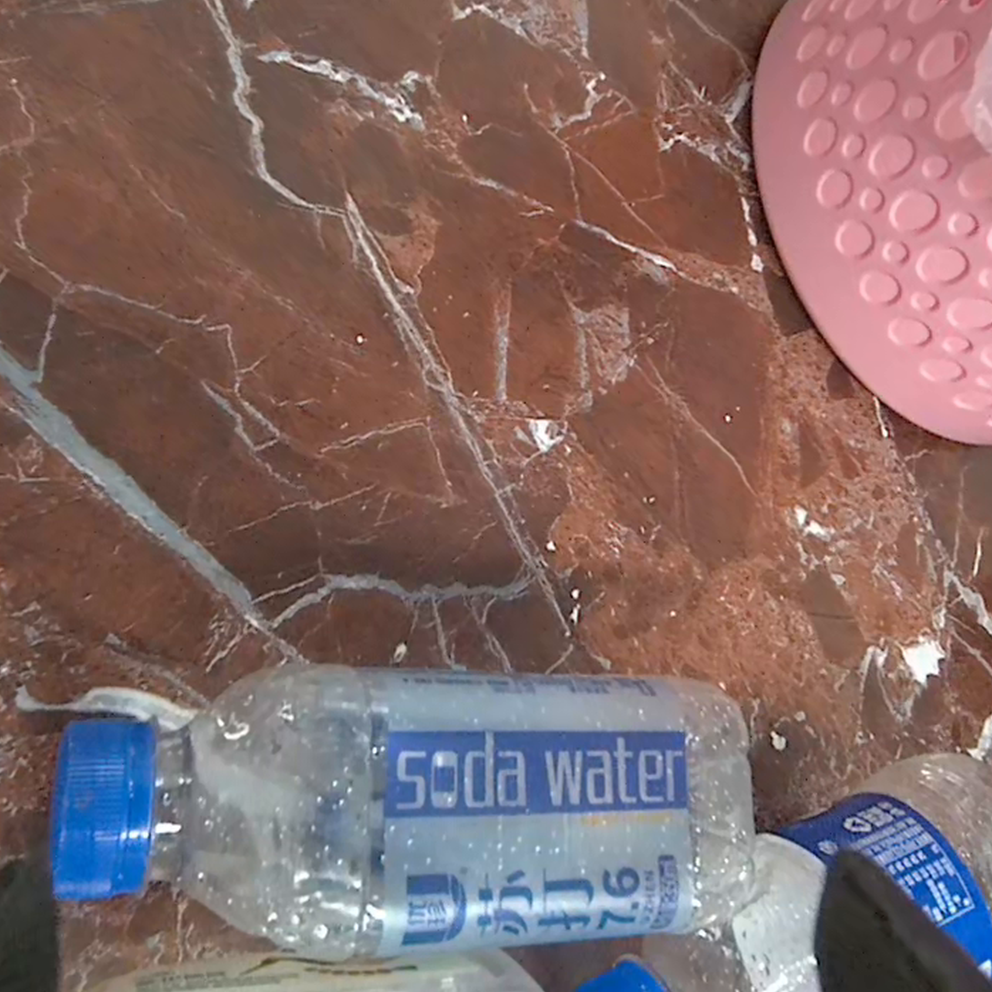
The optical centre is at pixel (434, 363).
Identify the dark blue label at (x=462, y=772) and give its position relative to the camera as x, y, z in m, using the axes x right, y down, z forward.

(0.006, 0.081, 0.206)

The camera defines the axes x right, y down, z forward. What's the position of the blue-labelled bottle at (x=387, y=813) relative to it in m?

(-0.010, 0.086, 0.198)

